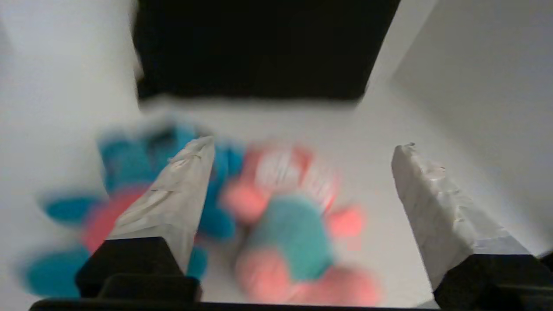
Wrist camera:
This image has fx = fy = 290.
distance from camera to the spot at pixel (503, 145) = 54.6cm.
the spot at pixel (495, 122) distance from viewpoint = 55.8cm.
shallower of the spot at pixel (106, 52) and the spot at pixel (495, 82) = The spot at pixel (106, 52).
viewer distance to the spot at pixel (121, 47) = 39.2cm.
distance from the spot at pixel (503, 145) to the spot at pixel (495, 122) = 4.8cm.
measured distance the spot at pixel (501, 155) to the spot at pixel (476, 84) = 15.5cm.
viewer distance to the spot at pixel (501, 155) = 55.1cm.
